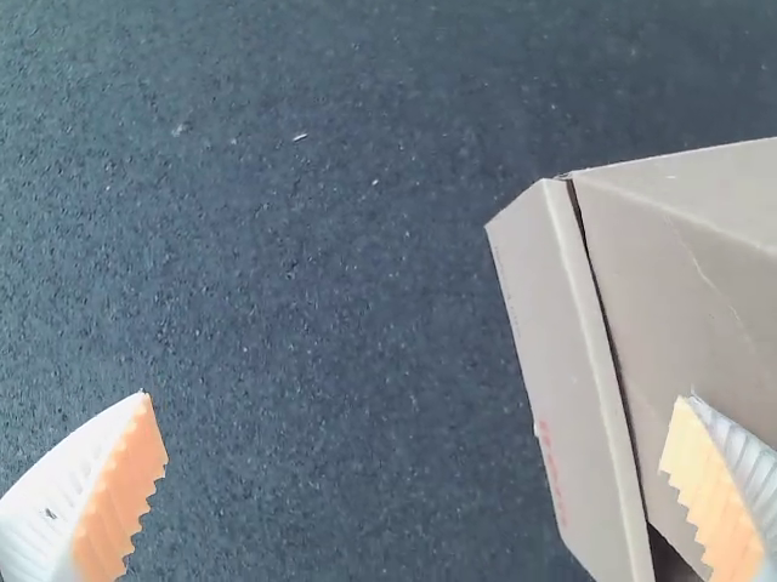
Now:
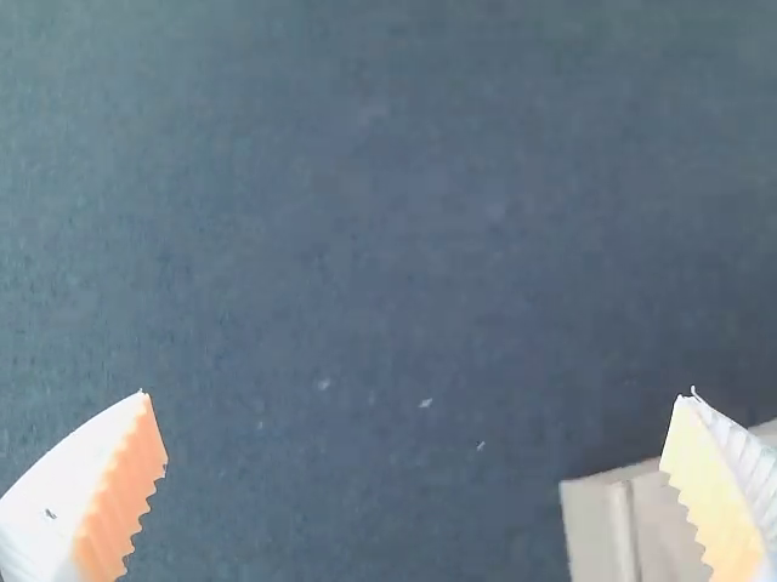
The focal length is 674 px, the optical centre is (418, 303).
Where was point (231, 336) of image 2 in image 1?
[73, 115]
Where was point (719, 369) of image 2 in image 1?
[669, 118]
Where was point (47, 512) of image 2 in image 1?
on the gripper
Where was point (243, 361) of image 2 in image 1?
[85, 140]
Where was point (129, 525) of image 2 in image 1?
on the gripper
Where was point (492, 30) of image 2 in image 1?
out of view
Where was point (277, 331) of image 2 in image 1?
[121, 99]
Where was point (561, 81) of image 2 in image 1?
out of view
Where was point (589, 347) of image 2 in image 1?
[496, 83]
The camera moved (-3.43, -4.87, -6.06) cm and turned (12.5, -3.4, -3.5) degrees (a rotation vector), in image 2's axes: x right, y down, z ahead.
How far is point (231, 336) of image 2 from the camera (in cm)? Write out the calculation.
Match in image 1: (73, 115)
Lens distortion: too large to triangulate
Depth ≈ 31.1 cm
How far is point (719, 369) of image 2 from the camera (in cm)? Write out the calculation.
Match in image 1: (669, 118)
Lens distortion: too large to triangulate
Depth ≈ 31.4 cm
